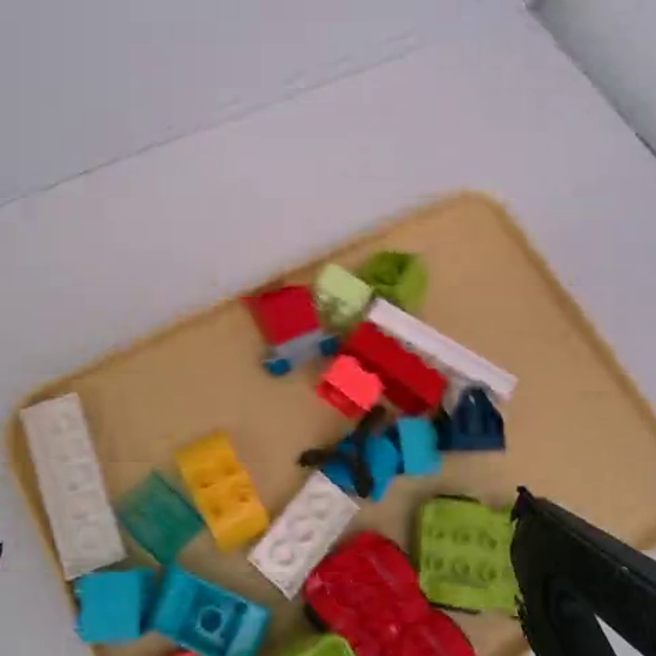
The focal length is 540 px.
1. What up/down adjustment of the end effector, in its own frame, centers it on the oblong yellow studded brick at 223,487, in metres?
Down by 0.14 m.
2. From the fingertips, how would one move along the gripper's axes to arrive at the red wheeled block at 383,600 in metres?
Right by 0.07 m; down by 0.18 m; forward by 0.12 m.
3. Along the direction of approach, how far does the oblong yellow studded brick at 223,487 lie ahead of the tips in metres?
0.16 m.
